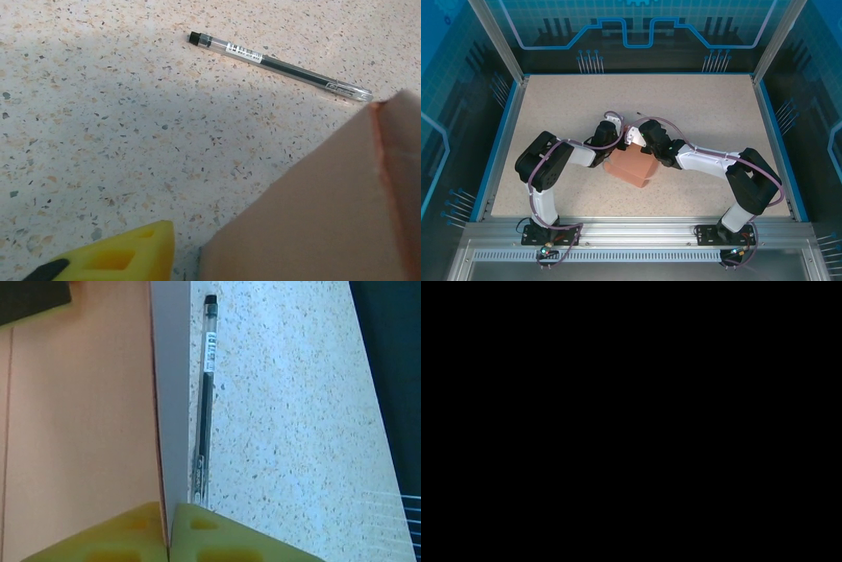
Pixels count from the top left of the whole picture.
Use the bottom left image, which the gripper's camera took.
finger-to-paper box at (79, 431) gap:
67 mm
